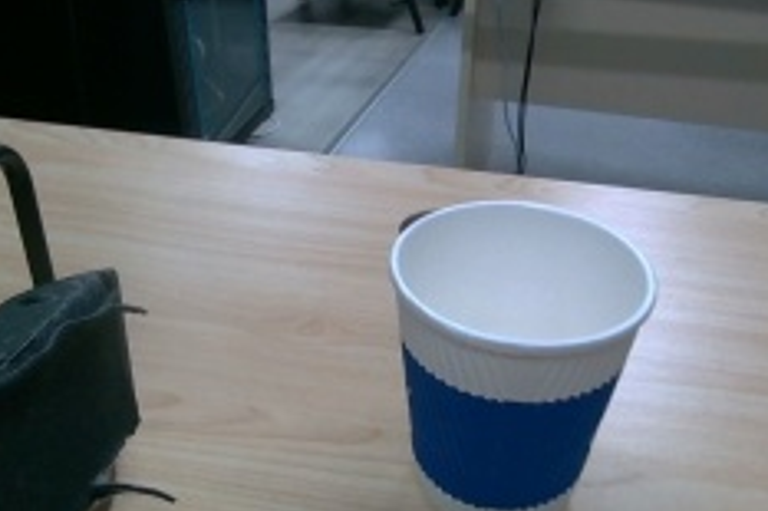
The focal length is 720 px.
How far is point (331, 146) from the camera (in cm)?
215.2
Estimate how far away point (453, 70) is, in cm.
281.2
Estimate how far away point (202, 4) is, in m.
1.640
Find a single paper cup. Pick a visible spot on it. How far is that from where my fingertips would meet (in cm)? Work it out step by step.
Where the fingertips would meet: at (479, 308), depth ≈ 11.2 cm
Single paper cup: at (522, 360), depth ≈ 18.6 cm
Ahead = object depth - fingertip depth = 18.6 - 11.2 = 7.4 cm
Right of the fingertips ≈ 1.7 cm
Down from the fingertips ≈ 1.9 cm
Distance = √(ahead² + right² + down²) = √(7.4² + 1.7² + 1.9²) = 7.8 cm
